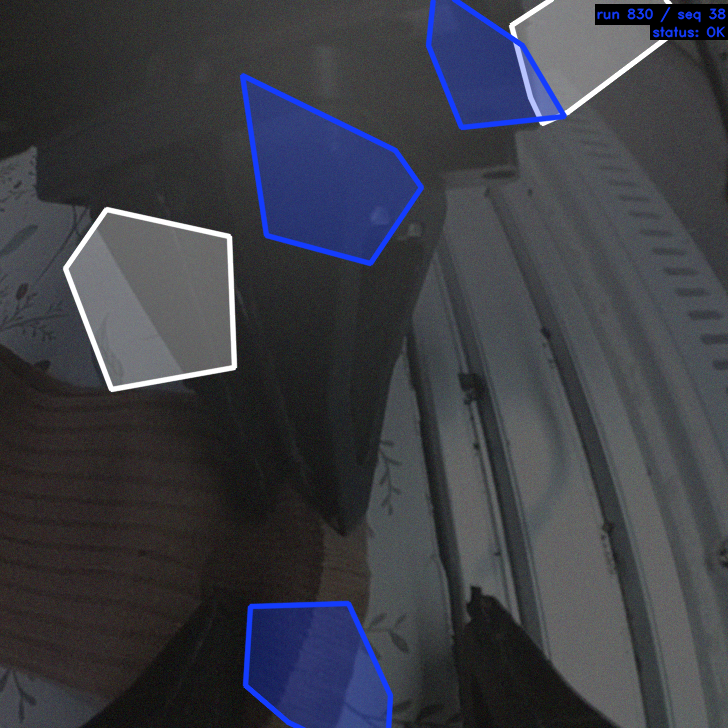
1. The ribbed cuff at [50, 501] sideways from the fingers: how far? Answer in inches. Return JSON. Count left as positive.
{"left_in": 3.0}
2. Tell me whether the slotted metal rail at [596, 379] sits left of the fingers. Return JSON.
{"estimate": false}
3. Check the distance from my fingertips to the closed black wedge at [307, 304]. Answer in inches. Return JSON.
{"estimate_in": 2.5}
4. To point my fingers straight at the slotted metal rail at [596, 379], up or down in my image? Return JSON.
{"estimate": "up"}
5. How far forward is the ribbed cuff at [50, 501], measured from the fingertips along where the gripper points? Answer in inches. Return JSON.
{"estimate_in": 1.0}
